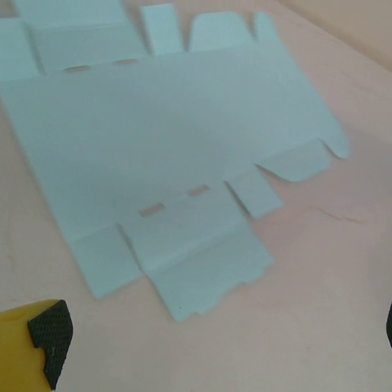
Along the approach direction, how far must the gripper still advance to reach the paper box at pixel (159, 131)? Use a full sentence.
Along the tool axis, the paper box at pixel (159, 131) sits beyond the tool tip by 215 mm.

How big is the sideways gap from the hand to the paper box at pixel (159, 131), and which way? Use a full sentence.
The lateral shift required before the jaws line up with the paper box at pixel (159, 131) is 61 mm left.

